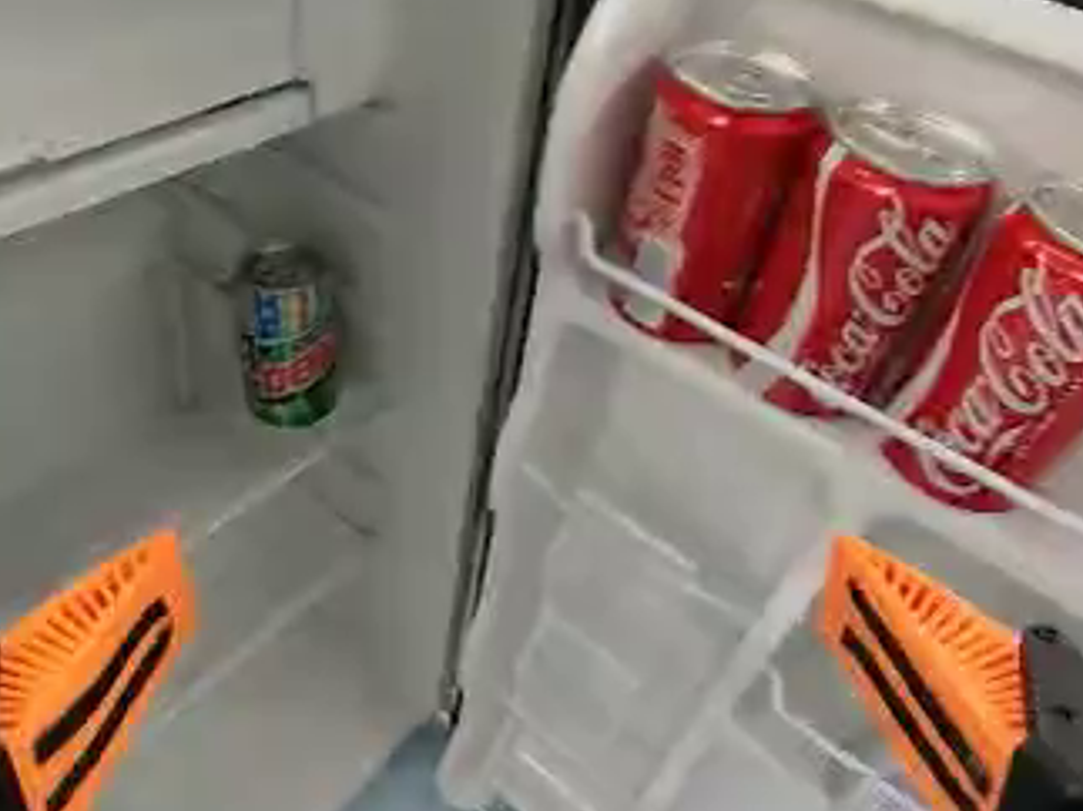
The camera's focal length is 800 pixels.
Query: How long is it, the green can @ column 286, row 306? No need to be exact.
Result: 123 millimetres
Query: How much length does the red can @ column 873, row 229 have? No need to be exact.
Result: 90 millimetres
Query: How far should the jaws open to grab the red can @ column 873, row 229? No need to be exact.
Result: 57 millimetres
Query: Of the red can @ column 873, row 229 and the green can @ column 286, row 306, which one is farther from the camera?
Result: the green can
